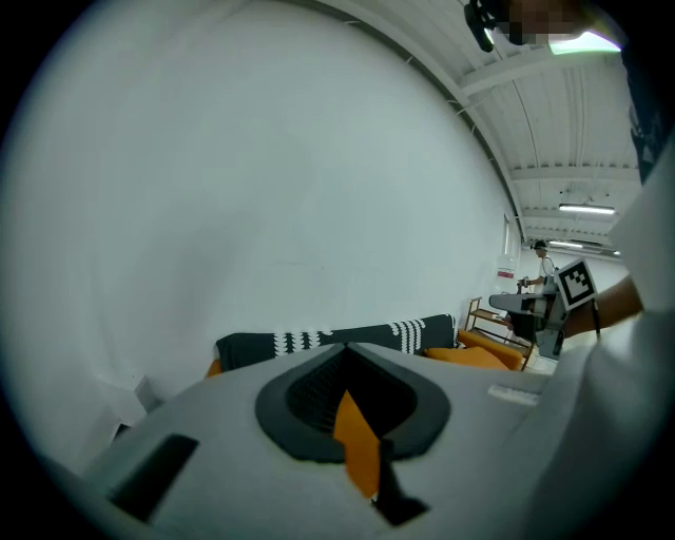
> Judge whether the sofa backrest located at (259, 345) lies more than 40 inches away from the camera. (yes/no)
No.
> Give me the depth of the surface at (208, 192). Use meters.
0.406 meters.
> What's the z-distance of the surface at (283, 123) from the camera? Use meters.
0.473 meters.
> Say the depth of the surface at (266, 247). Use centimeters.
52.3 centimeters.
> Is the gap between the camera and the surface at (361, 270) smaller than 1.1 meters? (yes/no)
Yes.
